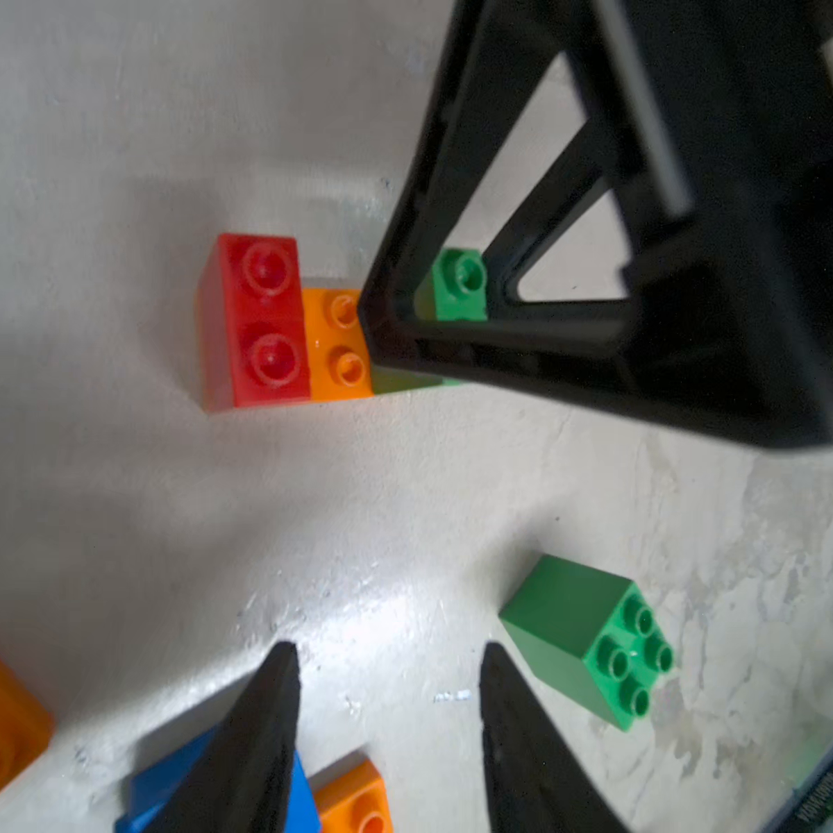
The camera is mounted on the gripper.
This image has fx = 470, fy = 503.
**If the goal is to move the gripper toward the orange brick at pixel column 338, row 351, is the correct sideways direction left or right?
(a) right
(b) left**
(b)

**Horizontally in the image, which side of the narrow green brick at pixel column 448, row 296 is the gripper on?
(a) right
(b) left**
(b)

